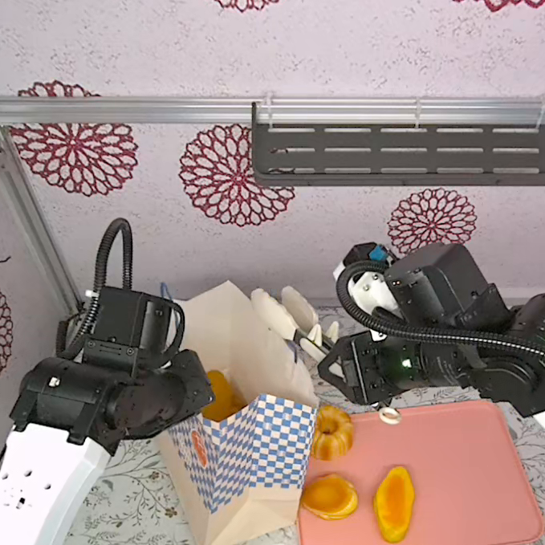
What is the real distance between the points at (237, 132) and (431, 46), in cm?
33.5
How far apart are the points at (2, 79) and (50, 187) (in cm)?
19.0
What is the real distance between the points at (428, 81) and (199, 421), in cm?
63.8
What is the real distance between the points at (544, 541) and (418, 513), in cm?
19.5
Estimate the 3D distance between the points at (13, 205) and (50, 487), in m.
0.802
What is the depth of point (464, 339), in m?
0.459
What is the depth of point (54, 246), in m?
1.159
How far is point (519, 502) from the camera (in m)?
0.953
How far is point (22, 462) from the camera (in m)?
0.443
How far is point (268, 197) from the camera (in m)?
1.096
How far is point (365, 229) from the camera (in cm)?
114.9
